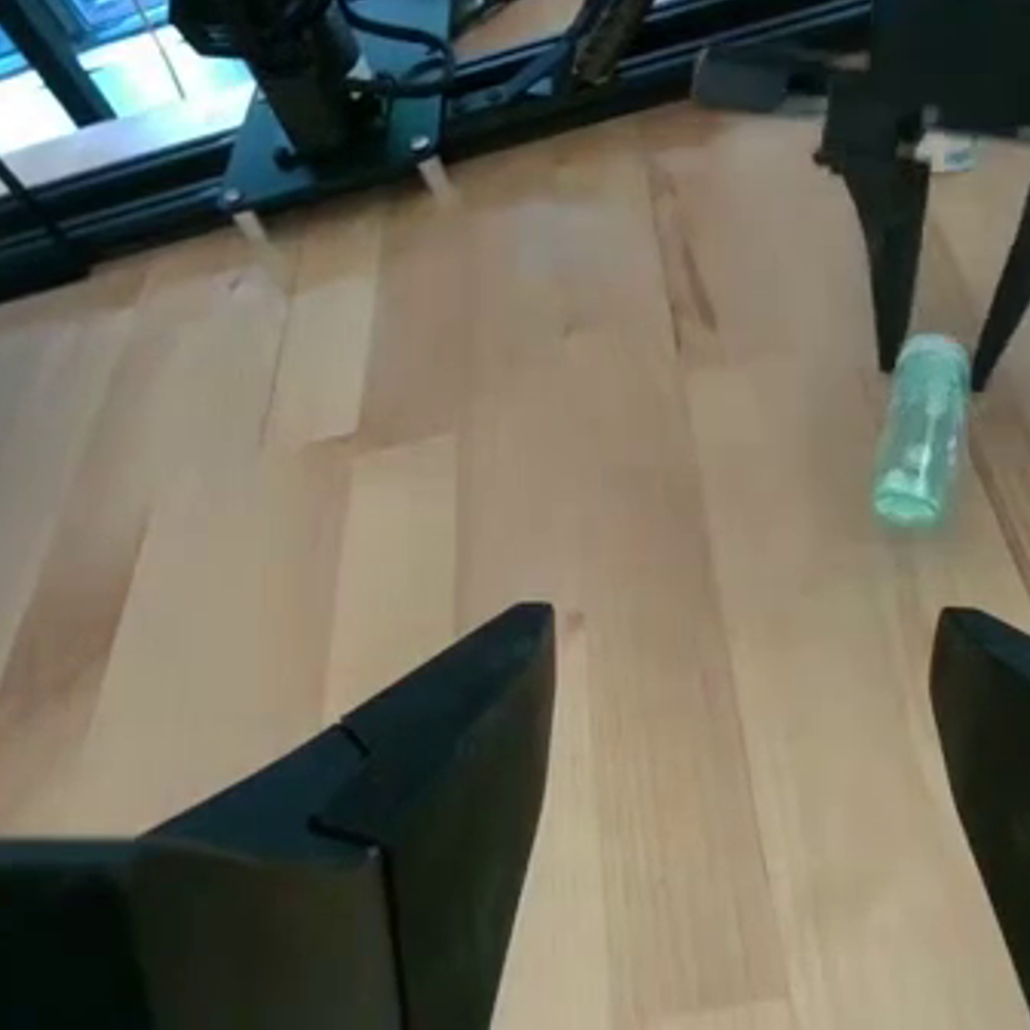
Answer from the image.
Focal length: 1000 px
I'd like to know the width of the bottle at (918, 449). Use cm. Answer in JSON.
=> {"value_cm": 2.6}
